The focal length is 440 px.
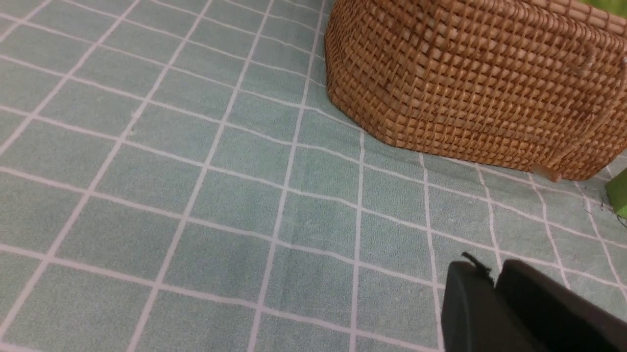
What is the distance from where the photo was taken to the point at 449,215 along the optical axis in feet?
0.970

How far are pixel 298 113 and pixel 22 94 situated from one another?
0.168 metres

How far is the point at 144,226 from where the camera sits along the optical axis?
0.220m

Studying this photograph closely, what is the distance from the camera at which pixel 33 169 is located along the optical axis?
0.730ft

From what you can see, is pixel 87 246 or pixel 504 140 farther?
pixel 504 140

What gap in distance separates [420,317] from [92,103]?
224 mm

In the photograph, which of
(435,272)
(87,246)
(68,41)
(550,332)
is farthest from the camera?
(68,41)

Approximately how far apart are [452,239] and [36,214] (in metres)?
0.230

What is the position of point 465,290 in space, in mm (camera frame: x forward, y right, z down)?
(96, 32, 24)

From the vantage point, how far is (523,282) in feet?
0.336

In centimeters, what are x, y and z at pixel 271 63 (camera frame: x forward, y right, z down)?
(35.3, -3.6, -9.5)

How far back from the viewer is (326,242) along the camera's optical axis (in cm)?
24.8

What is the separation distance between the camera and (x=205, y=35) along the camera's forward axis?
351 mm

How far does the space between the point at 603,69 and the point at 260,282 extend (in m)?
0.253

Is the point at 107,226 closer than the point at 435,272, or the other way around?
the point at 107,226

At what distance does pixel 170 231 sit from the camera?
223 millimetres

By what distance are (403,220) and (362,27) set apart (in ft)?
0.441

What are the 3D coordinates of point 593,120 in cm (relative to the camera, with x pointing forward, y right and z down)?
(31.5, 19.6, -4.4)

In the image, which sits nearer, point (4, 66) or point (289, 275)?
point (289, 275)

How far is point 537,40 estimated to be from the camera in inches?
10.56

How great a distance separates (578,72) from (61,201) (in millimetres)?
309

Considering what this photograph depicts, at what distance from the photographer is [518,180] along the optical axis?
348 millimetres

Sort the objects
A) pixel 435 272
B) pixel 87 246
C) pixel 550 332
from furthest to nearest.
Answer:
pixel 435 272, pixel 87 246, pixel 550 332
